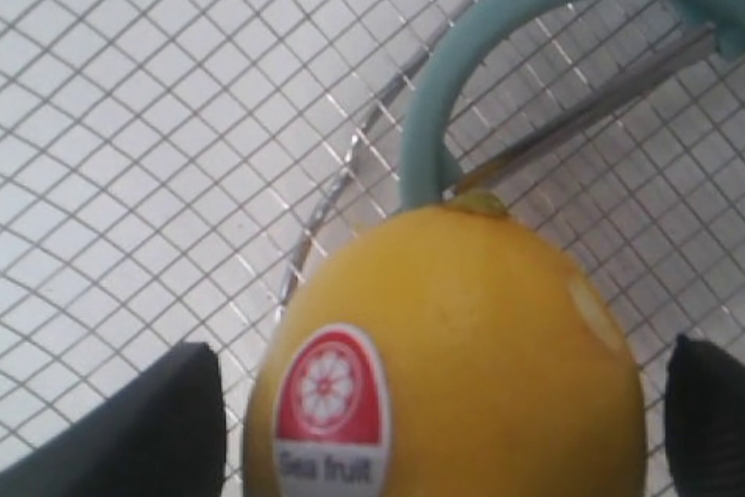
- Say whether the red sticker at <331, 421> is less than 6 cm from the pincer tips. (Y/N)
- Y
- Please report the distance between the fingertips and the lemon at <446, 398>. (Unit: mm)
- 32 mm
